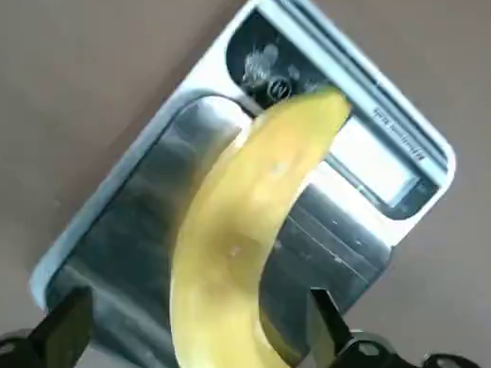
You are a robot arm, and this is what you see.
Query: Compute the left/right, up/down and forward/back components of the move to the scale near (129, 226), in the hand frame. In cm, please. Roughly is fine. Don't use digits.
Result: Left four centimetres, up two centimetres, forward three centimetres
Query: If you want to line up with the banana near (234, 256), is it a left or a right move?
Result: Right
